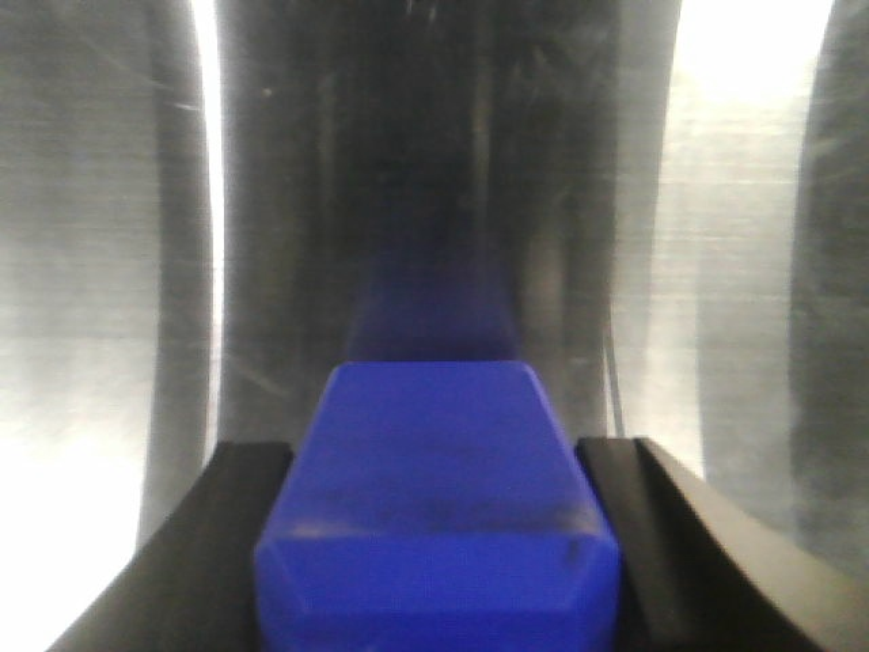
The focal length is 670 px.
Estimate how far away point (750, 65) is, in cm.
15.1
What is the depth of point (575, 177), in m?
0.16
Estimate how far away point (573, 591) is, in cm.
6.7
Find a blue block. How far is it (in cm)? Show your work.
Location: (436, 523)
Opposite edges: (274, 506), (598, 506)
Size in the image = 598 − 274 = 324 px
Physical size ≈ 3.6 cm
Distance from the camera = focal length × physical size ÷ size in the image = 670 × 3.6 ÷ 324 = 7.4 cm
